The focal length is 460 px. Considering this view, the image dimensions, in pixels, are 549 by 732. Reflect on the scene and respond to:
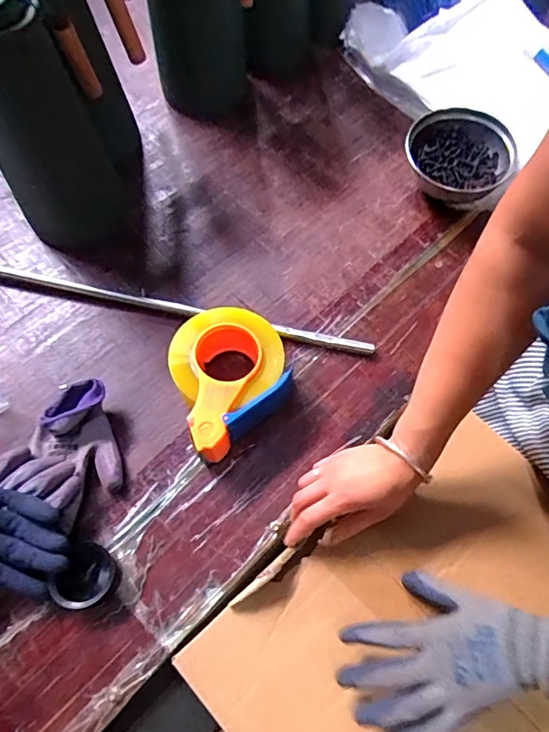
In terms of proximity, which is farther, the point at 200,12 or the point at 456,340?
the point at 200,12

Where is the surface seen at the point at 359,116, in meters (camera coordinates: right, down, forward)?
(0.140, -0.391, 0.811)

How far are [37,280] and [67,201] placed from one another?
0.428 ft

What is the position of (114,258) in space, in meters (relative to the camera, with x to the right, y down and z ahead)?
(-0.215, -0.139, 0.679)

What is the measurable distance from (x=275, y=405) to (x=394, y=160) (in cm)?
44.3

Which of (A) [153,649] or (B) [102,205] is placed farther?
(B) [102,205]

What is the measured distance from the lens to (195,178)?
0.76m

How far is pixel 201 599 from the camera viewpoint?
1.532 feet

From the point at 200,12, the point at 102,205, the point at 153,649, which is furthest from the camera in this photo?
the point at 200,12

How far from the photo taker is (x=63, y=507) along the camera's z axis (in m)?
0.49

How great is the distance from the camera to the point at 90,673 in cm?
43.7

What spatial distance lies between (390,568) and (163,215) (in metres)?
0.57

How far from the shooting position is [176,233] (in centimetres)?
70.3

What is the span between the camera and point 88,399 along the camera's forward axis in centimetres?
53.7

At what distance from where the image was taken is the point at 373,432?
54.6 cm

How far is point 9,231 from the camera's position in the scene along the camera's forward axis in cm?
72.1

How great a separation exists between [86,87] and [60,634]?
651 millimetres

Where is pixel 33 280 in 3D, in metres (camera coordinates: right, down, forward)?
(-0.322, -0.107, 0.673)

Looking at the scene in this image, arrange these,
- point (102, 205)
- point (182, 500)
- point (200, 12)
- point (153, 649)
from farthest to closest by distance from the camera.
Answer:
point (200, 12) > point (102, 205) > point (182, 500) > point (153, 649)

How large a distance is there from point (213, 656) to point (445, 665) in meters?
0.22

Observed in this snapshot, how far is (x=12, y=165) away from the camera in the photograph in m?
0.66

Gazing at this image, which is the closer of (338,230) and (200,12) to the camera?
(338,230)

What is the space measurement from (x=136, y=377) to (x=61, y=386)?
9.1 cm
